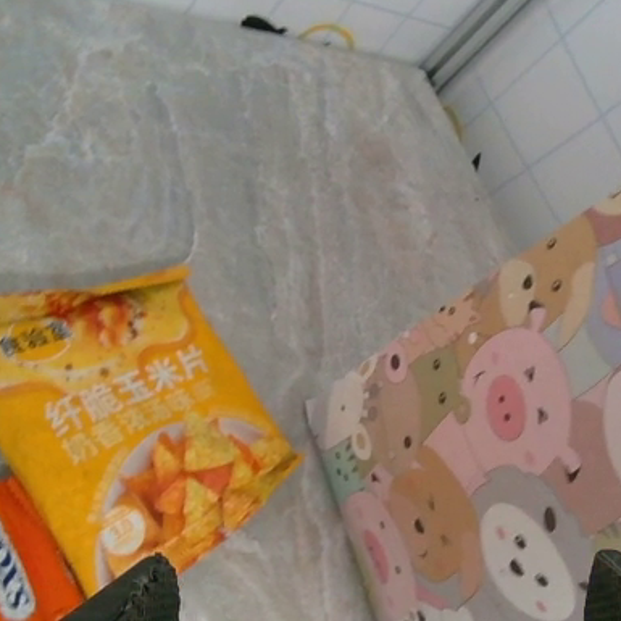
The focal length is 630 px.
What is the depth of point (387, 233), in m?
0.52
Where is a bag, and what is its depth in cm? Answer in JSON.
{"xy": [618, 447], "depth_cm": 21.4}
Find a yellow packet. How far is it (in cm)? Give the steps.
Pixel: (126, 423)
Endpoints: (49, 290), (209, 548)
Apparent size = √((209 − 49)² + (548 − 290)²) = 304 px
Real size ≈ 14.2 cm
Depth = focal length × real size ÷ apparent size = 630 × 14.2 ÷ 304 = 29.4 cm
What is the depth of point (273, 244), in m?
0.43
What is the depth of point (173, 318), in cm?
33.4
